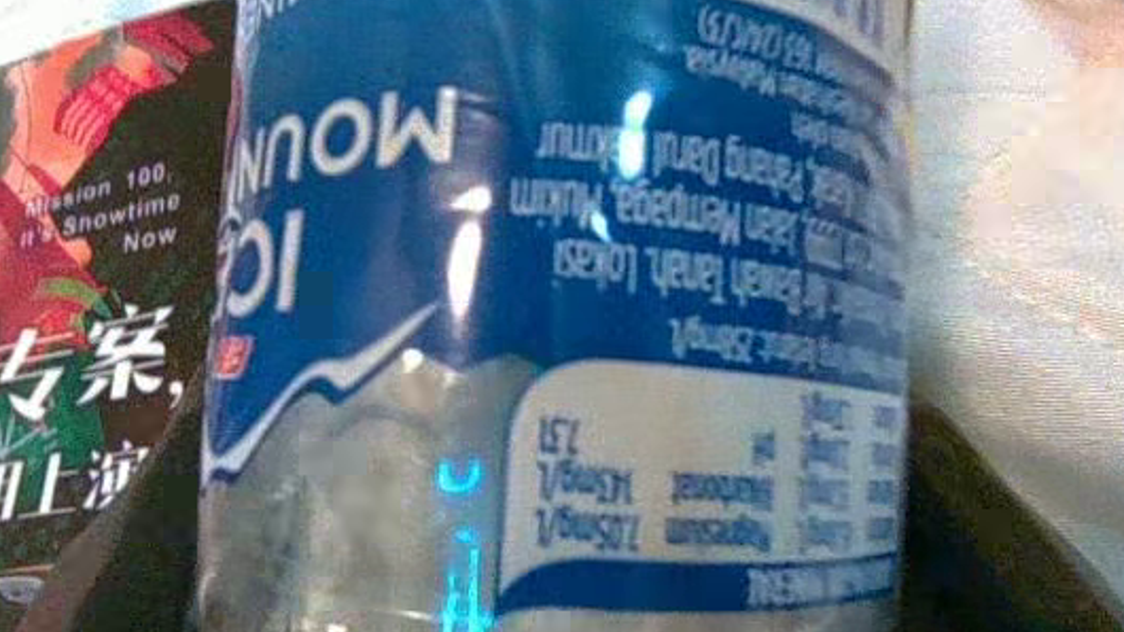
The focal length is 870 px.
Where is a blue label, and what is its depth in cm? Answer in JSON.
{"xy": [575, 45], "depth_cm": 6.0}
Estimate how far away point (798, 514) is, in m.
0.062
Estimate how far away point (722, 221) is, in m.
0.060
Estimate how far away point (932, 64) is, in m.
0.101
